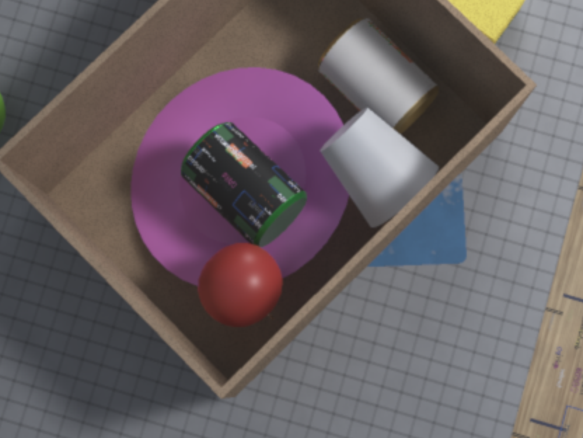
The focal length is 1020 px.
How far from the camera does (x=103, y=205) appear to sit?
1.085 metres

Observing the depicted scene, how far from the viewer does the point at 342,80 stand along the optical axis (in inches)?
41.14

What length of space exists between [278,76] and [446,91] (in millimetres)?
183

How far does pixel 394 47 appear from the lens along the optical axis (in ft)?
3.432

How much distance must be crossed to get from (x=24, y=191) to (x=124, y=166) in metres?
0.186

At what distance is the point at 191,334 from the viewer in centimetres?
106.1

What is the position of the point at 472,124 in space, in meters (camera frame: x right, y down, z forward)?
(0.195, -0.101, 1.092)

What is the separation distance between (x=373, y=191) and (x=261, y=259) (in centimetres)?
12.3

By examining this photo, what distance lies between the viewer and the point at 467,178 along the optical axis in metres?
1.086

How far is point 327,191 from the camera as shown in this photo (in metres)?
1.025

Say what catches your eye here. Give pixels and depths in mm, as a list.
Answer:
- can (377, 75): 1027 mm
- plate (276, 128): 1067 mm
- cup (377, 166): 952 mm

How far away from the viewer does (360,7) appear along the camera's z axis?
1115 millimetres

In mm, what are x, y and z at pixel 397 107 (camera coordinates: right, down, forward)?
(106, -112, 1024)

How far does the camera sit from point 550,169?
1.086 m

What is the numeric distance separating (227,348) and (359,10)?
39.2 cm
